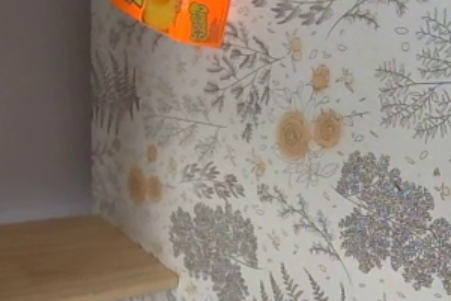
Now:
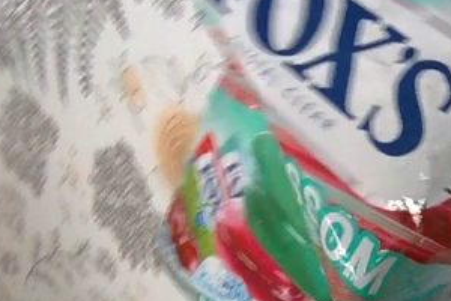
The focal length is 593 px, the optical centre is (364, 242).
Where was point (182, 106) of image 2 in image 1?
out of view
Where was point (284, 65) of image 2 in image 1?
out of view
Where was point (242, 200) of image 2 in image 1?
out of view
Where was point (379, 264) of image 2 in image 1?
out of view
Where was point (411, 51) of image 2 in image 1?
out of view
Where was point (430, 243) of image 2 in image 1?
out of view
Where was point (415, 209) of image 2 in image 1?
out of view
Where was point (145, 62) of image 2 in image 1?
out of view
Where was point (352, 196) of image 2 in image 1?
out of view
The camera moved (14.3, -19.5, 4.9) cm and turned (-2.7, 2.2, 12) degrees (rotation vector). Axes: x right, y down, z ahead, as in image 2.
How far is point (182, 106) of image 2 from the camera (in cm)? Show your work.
In image 1: out of view, so can't triangulate
Depth ≈ 22.6 cm
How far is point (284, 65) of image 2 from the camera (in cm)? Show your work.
In image 1: out of view, so can't triangulate
Depth ≈ 12.5 cm
